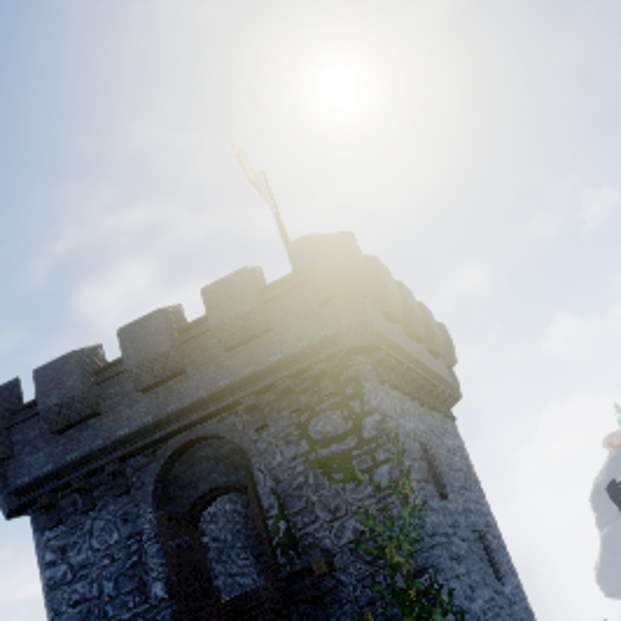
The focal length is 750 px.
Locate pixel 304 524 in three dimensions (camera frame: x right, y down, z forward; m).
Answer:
(0.03, 5.22, 18.96)

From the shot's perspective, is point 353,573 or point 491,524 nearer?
point 353,573

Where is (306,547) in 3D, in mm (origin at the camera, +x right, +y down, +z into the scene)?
(91, 5727, 18775)

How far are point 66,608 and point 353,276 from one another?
10913mm

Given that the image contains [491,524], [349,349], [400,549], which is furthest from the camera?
[491,524]

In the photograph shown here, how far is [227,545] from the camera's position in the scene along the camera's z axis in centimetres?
2642

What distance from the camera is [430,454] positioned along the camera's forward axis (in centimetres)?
2076

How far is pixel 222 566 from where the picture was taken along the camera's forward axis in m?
25.6

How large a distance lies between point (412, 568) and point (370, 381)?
464cm

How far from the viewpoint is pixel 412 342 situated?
24200mm

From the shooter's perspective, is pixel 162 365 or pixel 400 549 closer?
pixel 400 549

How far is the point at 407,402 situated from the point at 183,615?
773 cm

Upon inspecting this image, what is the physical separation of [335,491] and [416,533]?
2311 mm

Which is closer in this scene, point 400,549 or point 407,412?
point 400,549

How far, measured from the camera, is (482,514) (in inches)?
962

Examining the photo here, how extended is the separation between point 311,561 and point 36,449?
838cm

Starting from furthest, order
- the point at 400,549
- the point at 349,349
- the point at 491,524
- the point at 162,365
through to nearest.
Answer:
the point at 491,524
the point at 162,365
the point at 349,349
the point at 400,549

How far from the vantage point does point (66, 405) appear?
21560 millimetres

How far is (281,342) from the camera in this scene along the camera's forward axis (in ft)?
65.7

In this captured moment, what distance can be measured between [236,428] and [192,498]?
2216 millimetres

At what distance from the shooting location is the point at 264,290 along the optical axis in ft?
67.9

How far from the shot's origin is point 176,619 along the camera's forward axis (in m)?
19.5

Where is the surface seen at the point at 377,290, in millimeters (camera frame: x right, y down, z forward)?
(2042, -526, 21770)
